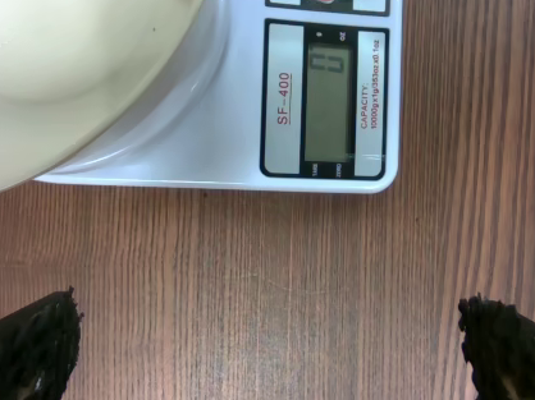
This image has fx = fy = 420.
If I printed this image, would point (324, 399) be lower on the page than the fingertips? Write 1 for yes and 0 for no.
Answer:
1
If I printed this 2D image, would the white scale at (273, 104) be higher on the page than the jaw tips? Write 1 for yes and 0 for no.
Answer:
1
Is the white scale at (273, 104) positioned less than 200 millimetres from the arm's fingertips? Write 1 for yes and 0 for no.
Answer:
1
